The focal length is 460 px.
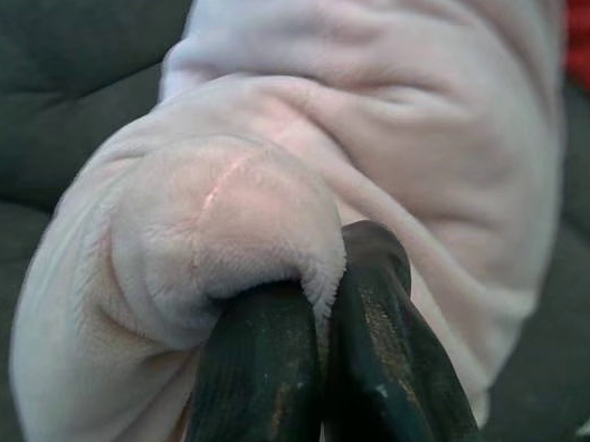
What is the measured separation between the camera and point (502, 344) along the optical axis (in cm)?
13.7

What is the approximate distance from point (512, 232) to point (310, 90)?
2.83 inches

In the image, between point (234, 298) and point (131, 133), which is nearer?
point (234, 298)

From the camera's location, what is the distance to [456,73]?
0.410ft

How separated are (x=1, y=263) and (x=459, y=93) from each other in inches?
17.39

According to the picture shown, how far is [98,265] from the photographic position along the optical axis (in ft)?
0.252

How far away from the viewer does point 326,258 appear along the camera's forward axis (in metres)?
0.066

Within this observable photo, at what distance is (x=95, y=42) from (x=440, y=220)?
1.550 feet

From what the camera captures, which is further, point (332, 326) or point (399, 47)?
point (399, 47)

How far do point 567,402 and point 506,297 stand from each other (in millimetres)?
402

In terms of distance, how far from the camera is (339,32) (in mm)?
124

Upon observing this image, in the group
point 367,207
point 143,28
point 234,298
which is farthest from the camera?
point 143,28

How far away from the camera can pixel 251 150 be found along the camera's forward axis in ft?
0.246

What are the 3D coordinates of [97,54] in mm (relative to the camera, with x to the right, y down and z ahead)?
(-215, -182, 482)

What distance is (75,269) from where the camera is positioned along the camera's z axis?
81 millimetres

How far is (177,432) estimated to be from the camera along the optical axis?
3.90 inches

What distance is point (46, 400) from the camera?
0.093 m

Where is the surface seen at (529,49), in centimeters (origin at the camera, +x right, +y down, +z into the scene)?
(7.4, -5.4, 14.6)

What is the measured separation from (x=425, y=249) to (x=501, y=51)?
0.068 metres

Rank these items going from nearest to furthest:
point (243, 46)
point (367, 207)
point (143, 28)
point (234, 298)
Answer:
point (234, 298) → point (367, 207) → point (243, 46) → point (143, 28)

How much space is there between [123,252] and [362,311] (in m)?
0.038

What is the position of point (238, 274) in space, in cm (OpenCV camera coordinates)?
(-0.8, 0.7, 6.3)
